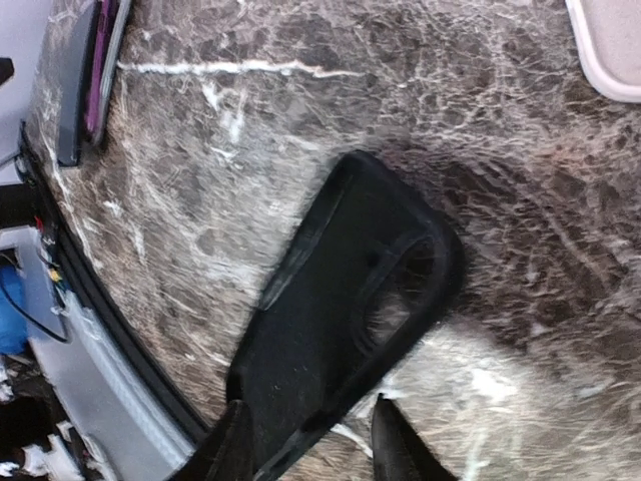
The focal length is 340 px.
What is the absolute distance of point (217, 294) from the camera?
189 millimetres

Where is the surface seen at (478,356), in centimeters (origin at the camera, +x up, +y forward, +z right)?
(-4.5, 11.8, 6.5)

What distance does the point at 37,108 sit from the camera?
36.5 centimetres

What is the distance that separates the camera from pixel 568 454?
0.098 m

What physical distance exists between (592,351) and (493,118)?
93 millimetres

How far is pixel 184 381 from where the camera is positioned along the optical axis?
0.751ft

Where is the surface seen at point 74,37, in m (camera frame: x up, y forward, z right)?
(0.184, 0.221, -0.214)

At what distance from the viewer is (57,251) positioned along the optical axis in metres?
0.348

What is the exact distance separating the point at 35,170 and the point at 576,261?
0.562m

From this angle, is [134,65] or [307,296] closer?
[307,296]

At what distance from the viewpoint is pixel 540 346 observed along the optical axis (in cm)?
10.4

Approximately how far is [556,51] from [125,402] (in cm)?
42.9

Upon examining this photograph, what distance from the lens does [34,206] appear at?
0.351 m

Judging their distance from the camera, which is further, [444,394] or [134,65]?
[134,65]

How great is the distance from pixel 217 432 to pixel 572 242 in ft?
0.404

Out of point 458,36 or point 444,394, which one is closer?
point 458,36

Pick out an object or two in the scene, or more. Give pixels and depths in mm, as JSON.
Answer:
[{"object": "case", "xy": [341, 321], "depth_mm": 142}]

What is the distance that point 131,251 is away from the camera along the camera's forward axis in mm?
238
